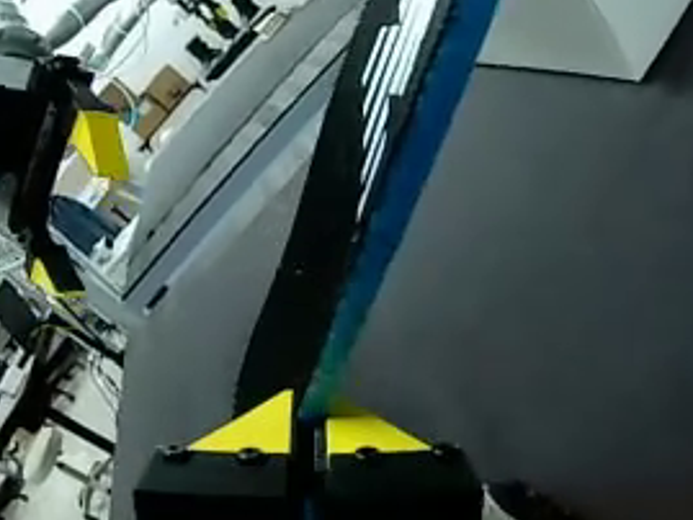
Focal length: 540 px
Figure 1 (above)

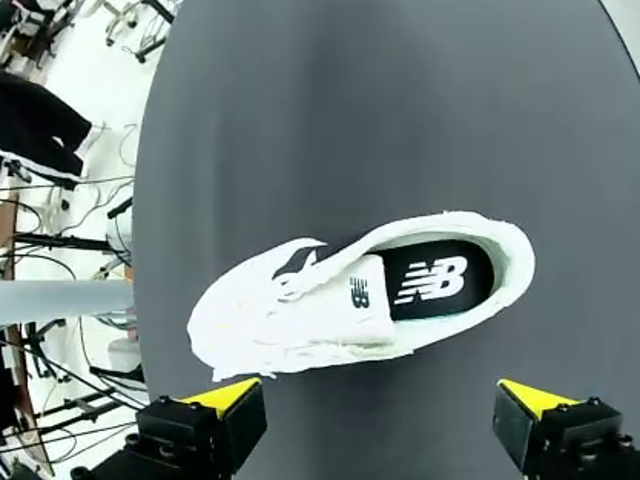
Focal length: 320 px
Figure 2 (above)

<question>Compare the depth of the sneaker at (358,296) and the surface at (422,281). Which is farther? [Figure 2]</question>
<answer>The surface at (422,281) is farther.</answer>
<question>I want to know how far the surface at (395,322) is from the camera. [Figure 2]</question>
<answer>About 23.2 centimeters.</answer>
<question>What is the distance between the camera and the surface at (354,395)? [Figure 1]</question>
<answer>It's roughly 39.8 centimeters from the lens.</answer>
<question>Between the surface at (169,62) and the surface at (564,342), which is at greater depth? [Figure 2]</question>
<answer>My answer is the surface at (169,62).</answer>
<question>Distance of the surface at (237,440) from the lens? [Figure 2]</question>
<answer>8.1 centimeters, roughly.</answer>
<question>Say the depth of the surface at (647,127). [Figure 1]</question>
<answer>I'd say 32.3 centimeters.</answer>
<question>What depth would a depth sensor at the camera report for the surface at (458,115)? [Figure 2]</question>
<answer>The camera is 28.0 centimeters from the surface at (458,115).</answer>
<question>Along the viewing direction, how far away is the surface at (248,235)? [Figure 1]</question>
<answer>Roughly 78.5 centimeters from the viewpoint.</answer>
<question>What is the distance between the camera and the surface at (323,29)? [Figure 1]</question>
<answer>Roughly 136.4 centimeters from the viewpoint.</answer>
